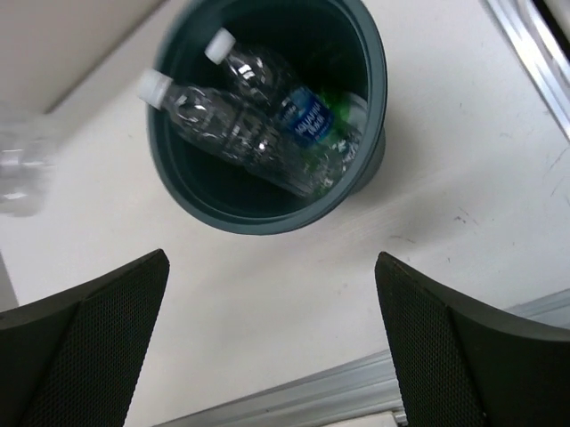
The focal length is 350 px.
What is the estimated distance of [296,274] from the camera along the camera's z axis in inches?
21.78

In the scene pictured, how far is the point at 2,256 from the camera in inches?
33.84

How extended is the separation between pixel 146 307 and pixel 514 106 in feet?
1.58

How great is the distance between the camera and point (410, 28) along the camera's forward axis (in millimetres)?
471

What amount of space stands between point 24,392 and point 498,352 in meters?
0.09

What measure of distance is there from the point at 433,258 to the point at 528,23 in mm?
312

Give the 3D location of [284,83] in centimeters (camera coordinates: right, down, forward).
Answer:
(-0.1, -14.1, 36.2)

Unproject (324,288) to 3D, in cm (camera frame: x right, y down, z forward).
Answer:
(6.0, 10.7, 53.6)

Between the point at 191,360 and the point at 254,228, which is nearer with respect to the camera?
the point at 254,228

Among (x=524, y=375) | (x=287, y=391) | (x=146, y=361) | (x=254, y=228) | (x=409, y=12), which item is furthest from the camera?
(x=146, y=361)

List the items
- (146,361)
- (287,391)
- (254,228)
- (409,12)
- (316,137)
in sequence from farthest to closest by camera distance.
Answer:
1. (146,361)
2. (287,391)
3. (409,12)
4. (316,137)
5. (254,228)

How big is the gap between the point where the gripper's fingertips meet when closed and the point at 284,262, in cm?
41.4

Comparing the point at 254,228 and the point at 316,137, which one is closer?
the point at 254,228

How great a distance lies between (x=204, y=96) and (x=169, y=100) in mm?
32

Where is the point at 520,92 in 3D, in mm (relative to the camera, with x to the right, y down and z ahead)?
(290, -156, 424)

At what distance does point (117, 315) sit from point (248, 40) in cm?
34.1

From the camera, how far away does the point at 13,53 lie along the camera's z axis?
23.34 inches

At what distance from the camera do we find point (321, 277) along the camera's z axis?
0.54m

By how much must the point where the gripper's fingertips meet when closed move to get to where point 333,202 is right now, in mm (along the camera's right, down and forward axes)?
(44, -29, 122)

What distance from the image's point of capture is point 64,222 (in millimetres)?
763

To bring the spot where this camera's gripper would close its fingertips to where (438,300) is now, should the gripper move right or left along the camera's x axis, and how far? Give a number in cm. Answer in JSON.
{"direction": "right", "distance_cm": 4.7}

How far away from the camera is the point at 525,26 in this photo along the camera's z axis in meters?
0.42

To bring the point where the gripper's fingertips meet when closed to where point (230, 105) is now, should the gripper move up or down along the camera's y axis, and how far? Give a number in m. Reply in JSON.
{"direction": "up", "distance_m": 0.121}

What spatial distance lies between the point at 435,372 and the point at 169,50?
0.35 meters

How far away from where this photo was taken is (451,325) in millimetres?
82

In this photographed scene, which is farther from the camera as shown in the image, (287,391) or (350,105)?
(287,391)

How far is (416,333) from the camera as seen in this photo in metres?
0.10
